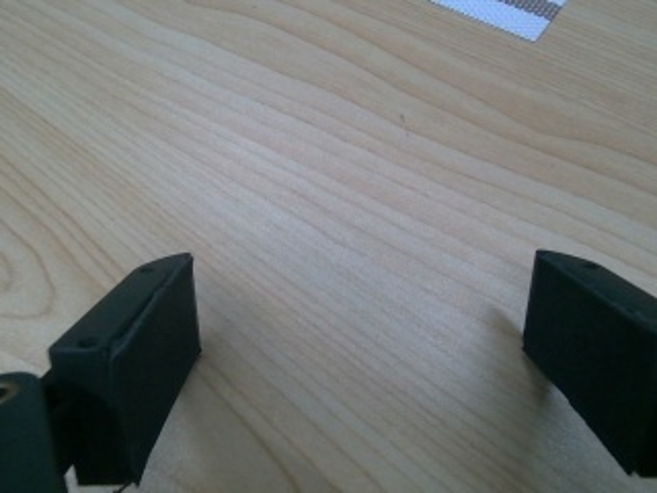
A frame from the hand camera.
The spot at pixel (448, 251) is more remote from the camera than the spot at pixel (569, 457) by one inch.
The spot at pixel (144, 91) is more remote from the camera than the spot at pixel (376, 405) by two inches.
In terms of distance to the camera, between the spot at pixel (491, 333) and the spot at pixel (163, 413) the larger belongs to the spot at pixel (491, 333).
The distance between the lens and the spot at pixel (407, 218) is six inches.
